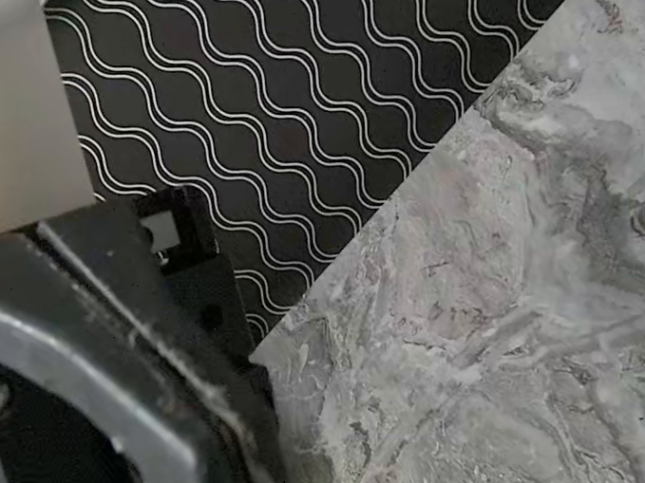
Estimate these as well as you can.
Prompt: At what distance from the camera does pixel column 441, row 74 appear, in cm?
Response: 72.1 centimetres

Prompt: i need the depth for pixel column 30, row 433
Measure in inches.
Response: 4.4 inches

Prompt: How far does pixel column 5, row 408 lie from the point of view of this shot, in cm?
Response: 11.0 centimetres

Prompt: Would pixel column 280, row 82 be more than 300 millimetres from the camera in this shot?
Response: yes

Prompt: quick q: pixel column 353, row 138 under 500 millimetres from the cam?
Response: no

